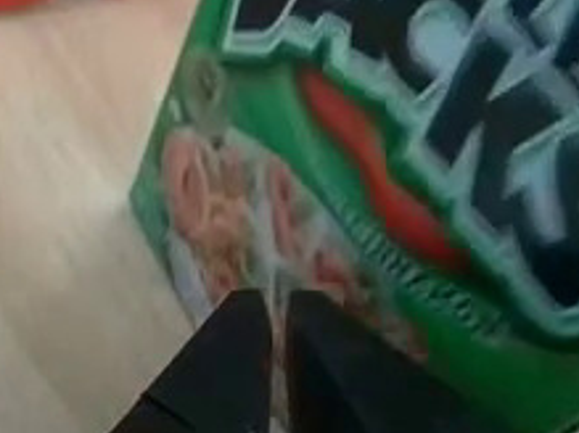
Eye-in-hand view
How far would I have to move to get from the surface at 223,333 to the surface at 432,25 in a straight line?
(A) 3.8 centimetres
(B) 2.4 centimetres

A

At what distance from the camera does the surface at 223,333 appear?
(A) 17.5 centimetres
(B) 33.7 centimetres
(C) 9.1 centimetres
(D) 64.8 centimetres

C

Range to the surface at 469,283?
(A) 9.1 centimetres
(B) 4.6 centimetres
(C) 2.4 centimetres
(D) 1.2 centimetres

A

